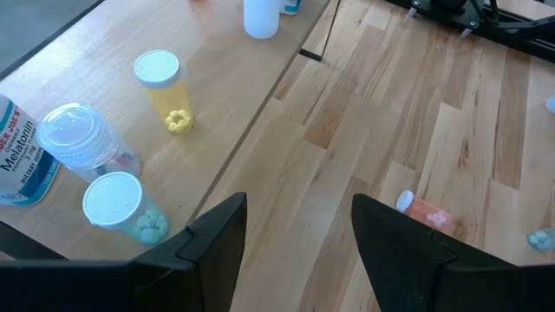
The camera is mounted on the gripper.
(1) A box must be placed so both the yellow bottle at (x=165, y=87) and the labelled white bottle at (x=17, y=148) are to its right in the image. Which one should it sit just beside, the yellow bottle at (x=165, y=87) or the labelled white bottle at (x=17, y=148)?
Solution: The labelled white bottle.
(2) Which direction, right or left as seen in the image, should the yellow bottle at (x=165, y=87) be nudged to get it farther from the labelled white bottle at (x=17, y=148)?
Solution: Right.
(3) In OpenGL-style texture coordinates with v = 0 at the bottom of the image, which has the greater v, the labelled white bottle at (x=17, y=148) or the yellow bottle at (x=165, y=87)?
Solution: The yellow bottle.
